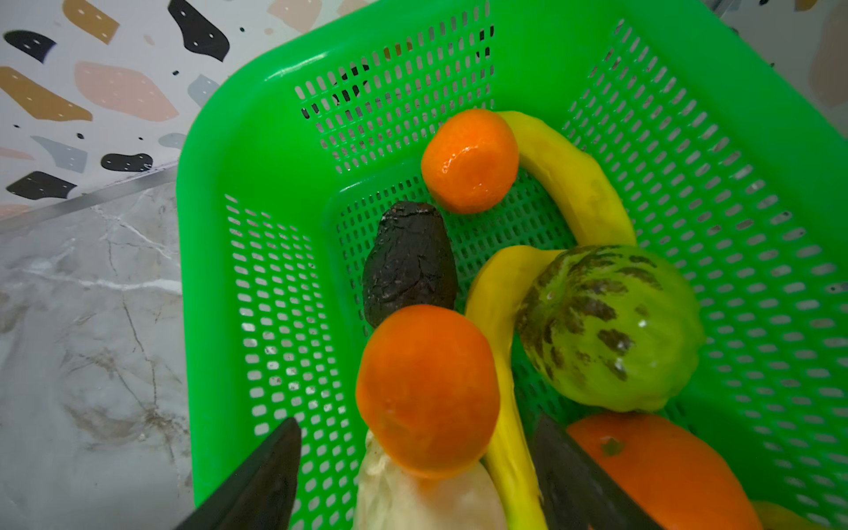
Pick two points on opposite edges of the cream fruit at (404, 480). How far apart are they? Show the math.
Real size ≈ 6.2 cm
Edges: (358, 480), (492, 480)
Size in the image = 492 - 358 = 134 px
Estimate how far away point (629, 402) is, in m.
0.122
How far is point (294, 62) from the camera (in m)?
0.168
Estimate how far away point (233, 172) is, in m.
0.170
